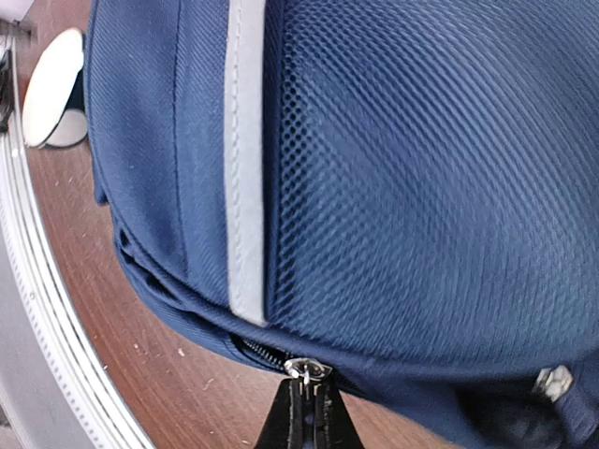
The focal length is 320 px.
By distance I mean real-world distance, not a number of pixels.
**How distant is pixel <554, 94> from pixel <364, 342>?**
The distance is about 2.7 inches.

**What depth does the camera see pixel <76, 257> at?**
Close to 10.5 inches.

**I want to know how far pixel <201, 242> is from the camera.**
I'd say 3.0 inches.

**I need the depth offset of pixel <364, 342> relative to pixel <554, 94>, please.**
About 1.0 inches.

**the depth at pixel <408, 134>?**
About 2.2 inches from the camera.

